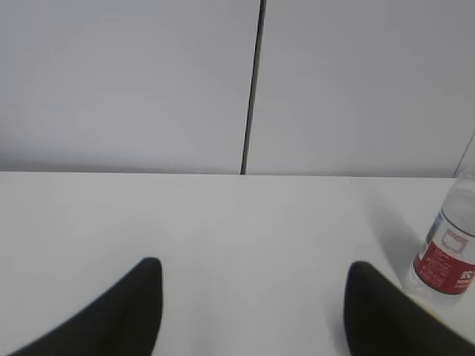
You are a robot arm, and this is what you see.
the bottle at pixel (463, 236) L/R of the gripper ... Right.
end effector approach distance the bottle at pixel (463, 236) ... 24.2 centimeters.
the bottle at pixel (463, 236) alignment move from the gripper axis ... 20.8 centimeters to the right, 12.3 centimeters down.
